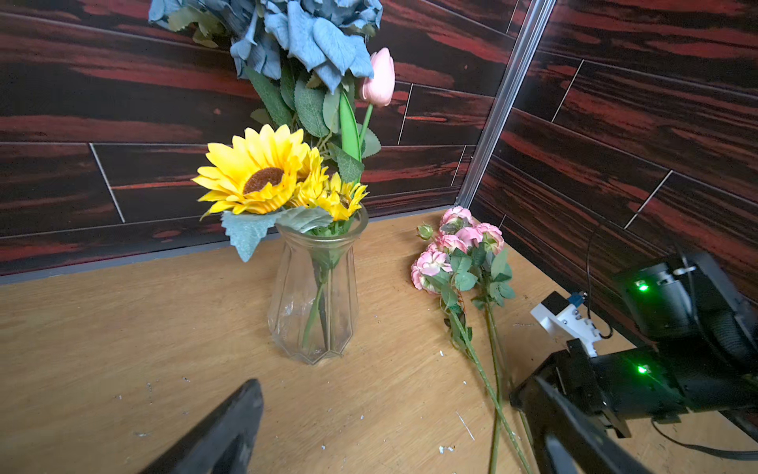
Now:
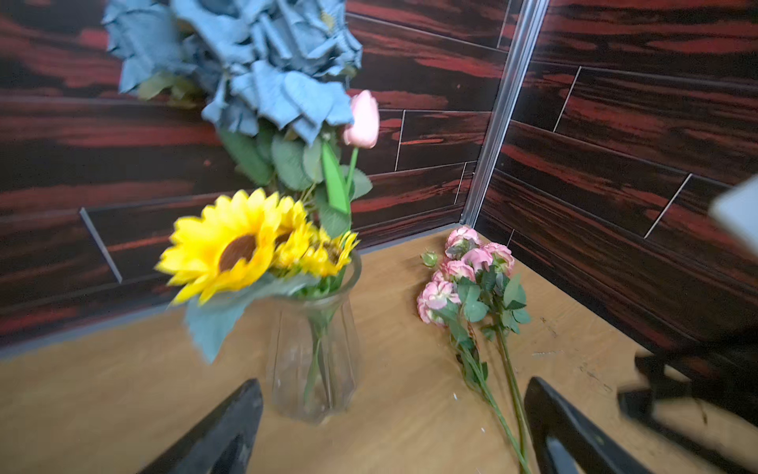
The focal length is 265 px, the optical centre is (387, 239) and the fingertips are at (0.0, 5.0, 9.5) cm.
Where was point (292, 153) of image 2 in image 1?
[312, 100]
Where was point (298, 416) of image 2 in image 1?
[297, 356]
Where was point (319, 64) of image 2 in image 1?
[346, 15]
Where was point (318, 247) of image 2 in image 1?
[330, 193]
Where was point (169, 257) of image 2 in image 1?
[203, 174]
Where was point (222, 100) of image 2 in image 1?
[252, 38]
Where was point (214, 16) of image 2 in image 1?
out of view
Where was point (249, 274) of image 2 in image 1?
[277, 196]
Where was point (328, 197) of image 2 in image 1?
[342, 148]
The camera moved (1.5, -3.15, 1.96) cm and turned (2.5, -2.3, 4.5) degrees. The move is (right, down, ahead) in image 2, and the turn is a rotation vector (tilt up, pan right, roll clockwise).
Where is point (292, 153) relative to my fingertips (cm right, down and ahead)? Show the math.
Same point in image 1: (312, 100)
Lens distortion: small, but non-square pixels can throw off triangulation
Estimated depth ≈ 21.5 cm
Right of the camera ≈ -7.7 cm
Down from the camera ≈ -6.6 cm
Offset = (right, down, depth) - fingertips = (-7.7, -6.6, 21.5) - (0.0, 5.0, 9.5) = (-7.7, -11.6, 12.0) cm
Between the fingers? no
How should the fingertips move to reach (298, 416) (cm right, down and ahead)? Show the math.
Same point in image 1: (297, 356)
Lens distortion: small, but non-square pixels can throw off triangulation
Estimated depth ≈ 29.5 cm
Right of the camera ≈ -10.0 cm
Down from the camera ≈ 18.4 cm
Offset = (right, down, depth) - fingertips = (-10.0, 18.4, 29.5) - (0.0, 5.0, 9.5) = (-10.0, 13.4, 20.0) cm
Between the fingers? no
